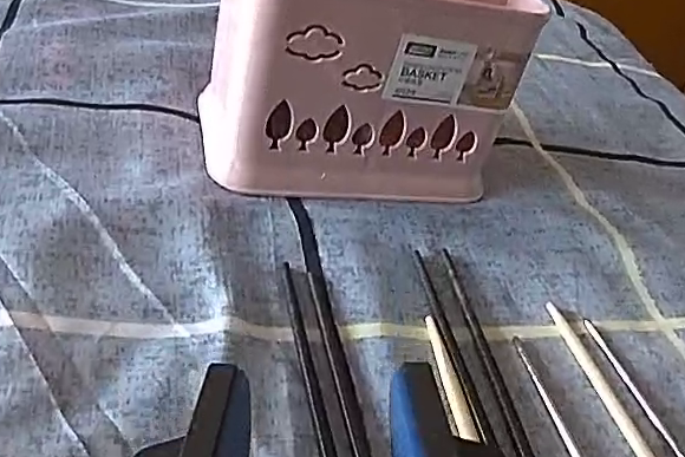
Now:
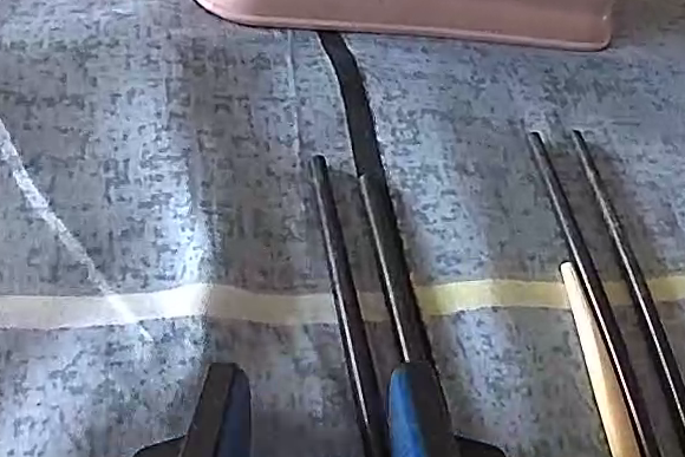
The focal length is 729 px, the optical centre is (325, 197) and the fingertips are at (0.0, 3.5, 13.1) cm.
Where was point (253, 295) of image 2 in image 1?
[251, 326]
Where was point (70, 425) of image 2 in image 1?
[157, 376]
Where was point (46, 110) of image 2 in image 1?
[135, 235]
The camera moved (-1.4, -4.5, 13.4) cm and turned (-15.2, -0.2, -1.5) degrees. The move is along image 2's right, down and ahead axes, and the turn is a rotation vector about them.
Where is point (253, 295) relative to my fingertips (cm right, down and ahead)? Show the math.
In image 1: (251, 326)
Lens distortion: small
Corrected for the turn = (251, 326) rotated by (15.2, 0.2, 1.5) degrees = (254, 129)
Shift in y = 129 - 295 = -166 px
Pixels from centre = 129 - 197 = -68 px
Depth = (focal length * move down - pixels from centre * move ahead) / shift = (729 * (-4.5) - (-68) * 13.4) / (-166) = (-3280.5 - (-911.2)) / (-166) = -2369.3 / (-166) = 14.3 cm
Right of the camera = (x - centre x) * depth / focal length = (253 - 325) * 14.3 / 729 = -1.4 cm
Down from the camera = (y - centre y) * depth / focal length = (295 - 197) * 14.3 / 729 = 1.9 cm
Offset = (right, down, depth) - fingertips = (-1.4, 1.9, 14.3) - (0.0, 3.5, 13.1) = (-1.4, -1.6, 1.2) cm
Is that point where the fingertips would close? no
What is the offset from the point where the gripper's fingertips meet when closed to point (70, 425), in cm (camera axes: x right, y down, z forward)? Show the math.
In image 1: (157, 376)
Lens distortion: significant, but it mostly cancels in the depth
Corrected for the turn = (157, 376) rotated by (15.2, 0.2, 1.5) degrees = (162, 175)
Shift in y = 175 - 425 = -250 px
Pixels from centre = 175 - 197 = -22 px
Depth = (focal length * move down - pixels from centre * move ahead) / shift = (729 * (-4.5) - (-22) * 13.4) / (-250) = (-3280.5 - (-294.8)) / (-250) = -2985.7 / (-250) = 11.9 cm
Right of the camera ~ -4.5 cm
Down from the camera ~ 4.0 cm
Offset = (right, down, depth) - fingertips = (-4.5, 4.0, 11.9) - (0.0, 3.5, 13.1) = (-4.5, 0.5, -1.2) cm
Is that point where the fingertips would close? maybe
